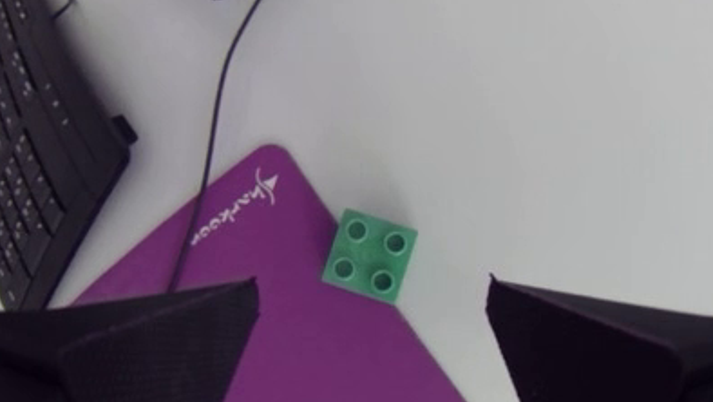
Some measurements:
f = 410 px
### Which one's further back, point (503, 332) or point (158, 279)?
point (158, 279)

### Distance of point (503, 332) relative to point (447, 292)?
0.082 m

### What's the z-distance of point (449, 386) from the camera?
0.173 m

